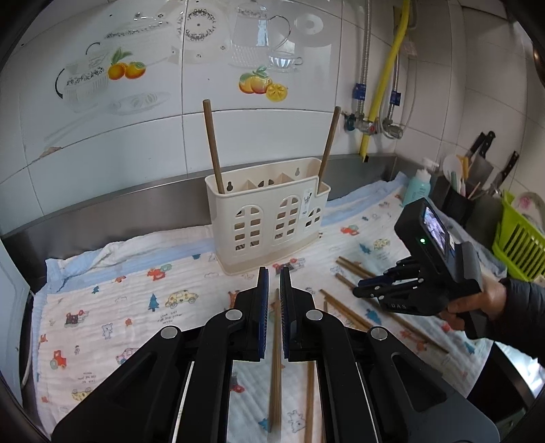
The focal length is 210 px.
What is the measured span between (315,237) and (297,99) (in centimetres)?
27.9

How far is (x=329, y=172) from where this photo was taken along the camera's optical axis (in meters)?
0.490

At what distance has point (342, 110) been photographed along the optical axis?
0.437 m

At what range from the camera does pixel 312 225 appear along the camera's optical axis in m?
0.361

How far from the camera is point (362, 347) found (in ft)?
0.216

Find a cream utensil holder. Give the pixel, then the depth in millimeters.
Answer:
(268, 218), 285 millimeters

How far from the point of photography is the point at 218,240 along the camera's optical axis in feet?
0.966

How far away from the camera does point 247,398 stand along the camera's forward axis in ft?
0.538

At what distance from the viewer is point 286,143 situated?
0.419 metres

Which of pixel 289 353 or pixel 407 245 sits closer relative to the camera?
pixel 289 353

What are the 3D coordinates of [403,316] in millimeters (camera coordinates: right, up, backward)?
(197, -146, -252)

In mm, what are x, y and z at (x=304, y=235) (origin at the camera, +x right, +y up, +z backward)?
(50, -27, -358)

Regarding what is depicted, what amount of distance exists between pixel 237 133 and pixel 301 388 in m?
0.403

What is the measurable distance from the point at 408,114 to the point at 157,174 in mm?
727

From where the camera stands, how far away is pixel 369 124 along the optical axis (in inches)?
15.88

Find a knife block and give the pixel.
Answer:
(456, 197)

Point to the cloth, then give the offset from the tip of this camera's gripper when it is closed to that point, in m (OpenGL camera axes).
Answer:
[119, 306], offset (-0.232, -0.094, -0.100)

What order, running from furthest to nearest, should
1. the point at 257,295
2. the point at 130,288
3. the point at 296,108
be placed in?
the point at 296,108 > the point at 130,288 > the point at 257,295

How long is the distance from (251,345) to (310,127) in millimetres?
445

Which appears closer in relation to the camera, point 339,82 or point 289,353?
point 289,353

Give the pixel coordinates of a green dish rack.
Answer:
(517,242)

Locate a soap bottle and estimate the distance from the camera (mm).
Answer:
(417, 185), 482 mm
